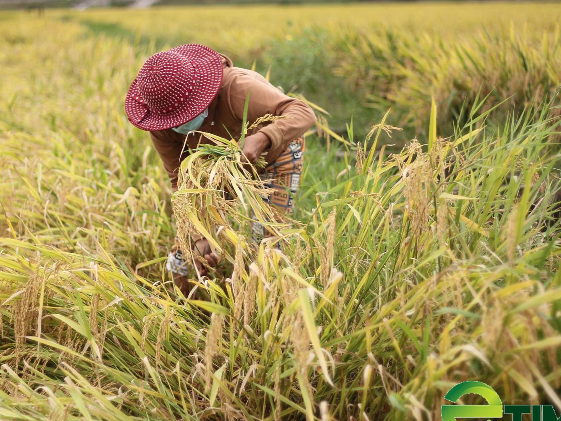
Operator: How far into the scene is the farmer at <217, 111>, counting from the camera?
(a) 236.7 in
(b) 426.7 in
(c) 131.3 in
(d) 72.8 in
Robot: d
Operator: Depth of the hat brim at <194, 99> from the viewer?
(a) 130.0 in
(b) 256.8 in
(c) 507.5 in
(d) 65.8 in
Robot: d
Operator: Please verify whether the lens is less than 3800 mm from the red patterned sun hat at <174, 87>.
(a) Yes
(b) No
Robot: a
